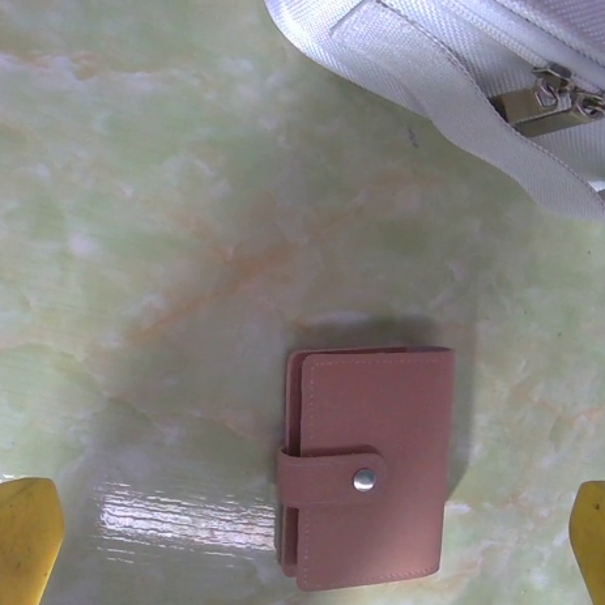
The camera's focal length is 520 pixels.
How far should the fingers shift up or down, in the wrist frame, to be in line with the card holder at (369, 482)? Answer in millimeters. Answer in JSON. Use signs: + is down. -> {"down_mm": 94}
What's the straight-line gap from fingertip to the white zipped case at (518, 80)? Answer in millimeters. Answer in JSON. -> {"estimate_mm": 138}
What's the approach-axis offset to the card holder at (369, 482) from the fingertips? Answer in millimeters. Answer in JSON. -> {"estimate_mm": 84}
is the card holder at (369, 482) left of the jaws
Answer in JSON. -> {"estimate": false}
